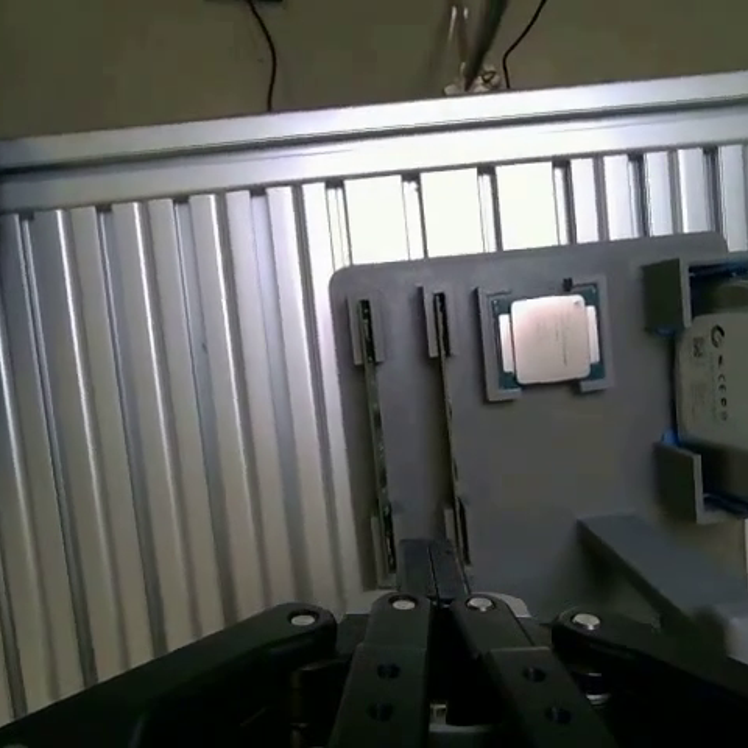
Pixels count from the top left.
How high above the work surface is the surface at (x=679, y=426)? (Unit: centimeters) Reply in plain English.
Its height is 1.7 centimeters.

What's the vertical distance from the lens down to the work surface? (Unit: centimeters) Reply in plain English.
It's 32.6 centimeters up.

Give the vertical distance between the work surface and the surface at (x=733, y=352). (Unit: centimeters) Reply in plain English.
It's 6.5 centimeters up.

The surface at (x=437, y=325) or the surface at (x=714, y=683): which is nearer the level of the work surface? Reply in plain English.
It's the surface at (x=437, y=325).

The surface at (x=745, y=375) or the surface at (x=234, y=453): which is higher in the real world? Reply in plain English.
It's the surface at (x=745, y=375).

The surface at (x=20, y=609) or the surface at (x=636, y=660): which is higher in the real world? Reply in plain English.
It's the surface at (x=636, y=660).

